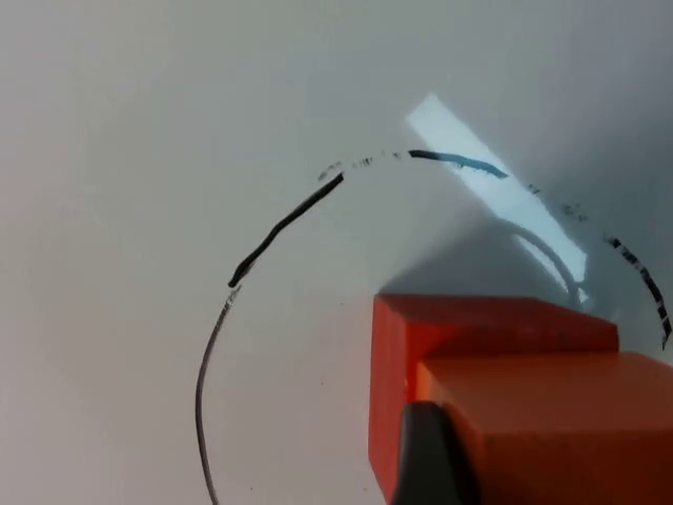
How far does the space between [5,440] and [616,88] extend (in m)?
0.211

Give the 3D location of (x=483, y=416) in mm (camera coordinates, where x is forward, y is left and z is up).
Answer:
(104, -23, -24)

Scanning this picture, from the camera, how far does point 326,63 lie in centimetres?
19.1

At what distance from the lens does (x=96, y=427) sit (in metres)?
0.193

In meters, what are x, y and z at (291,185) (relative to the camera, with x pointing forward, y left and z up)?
(0.192, 0.014, 0.023)

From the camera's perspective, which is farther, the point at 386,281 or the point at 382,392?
the point at 386,281

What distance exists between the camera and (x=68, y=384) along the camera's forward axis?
7.53 inches

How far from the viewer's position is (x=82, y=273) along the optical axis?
18.9cm

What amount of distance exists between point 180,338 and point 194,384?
0.048ft

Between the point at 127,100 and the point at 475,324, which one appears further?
the point at 127,100

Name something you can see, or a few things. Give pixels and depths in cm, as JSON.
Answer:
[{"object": "orange cube", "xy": [568, 422], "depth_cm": 10.1}, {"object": "red cube", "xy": [494, 317], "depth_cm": 15.8}]

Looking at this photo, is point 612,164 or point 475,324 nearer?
point 475,324

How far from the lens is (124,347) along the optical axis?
0.629 feet

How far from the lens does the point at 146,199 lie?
0.621ft

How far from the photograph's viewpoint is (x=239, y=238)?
19.2cm

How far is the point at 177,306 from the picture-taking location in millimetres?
192

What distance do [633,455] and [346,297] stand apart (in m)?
0.108
